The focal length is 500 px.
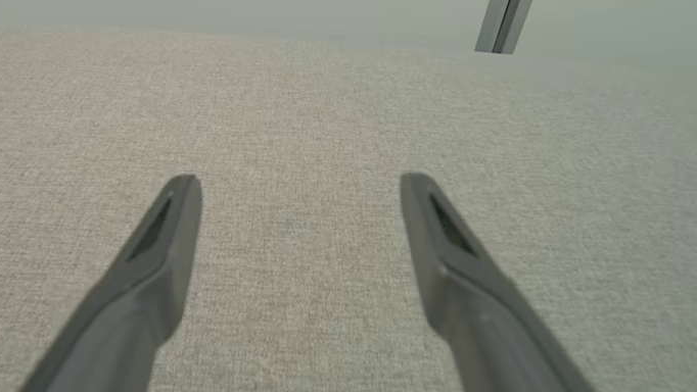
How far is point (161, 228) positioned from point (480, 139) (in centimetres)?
25.9

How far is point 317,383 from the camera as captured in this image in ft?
0.61

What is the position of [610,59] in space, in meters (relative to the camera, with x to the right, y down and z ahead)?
(0.405, -0.214, 0.791)

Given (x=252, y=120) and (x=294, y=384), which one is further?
(x=252, y=120)

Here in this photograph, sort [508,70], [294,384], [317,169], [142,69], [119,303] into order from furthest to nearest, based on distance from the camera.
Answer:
1. [508,70]
2. [142,69]
3. [317,169]
4. [294,384]
5. [119,303]

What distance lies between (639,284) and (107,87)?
0.33 m

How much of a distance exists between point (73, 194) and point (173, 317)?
18.6cm

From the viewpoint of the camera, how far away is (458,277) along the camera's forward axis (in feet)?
0.26

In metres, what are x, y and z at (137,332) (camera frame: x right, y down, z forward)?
(-0.032, 0.020, 0.074)

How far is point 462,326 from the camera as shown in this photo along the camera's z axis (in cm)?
7.7

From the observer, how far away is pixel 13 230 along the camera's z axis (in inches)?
8.54

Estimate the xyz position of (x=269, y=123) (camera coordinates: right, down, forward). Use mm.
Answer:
(-49, -46, 305)

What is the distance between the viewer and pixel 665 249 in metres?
0.26

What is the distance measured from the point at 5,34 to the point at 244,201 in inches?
12.75

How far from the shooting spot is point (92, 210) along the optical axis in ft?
0.76

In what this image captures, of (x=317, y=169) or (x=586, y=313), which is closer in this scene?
(x=586, y=313)

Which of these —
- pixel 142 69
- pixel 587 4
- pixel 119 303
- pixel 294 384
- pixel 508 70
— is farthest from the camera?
pixel 587 4

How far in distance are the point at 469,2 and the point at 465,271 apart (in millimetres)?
709

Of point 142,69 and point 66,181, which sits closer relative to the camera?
point 66,181

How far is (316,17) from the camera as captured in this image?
69.6cm

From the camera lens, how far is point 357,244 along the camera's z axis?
0.23 metres

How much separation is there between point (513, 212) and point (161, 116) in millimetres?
209

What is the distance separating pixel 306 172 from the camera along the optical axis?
27.1 cm
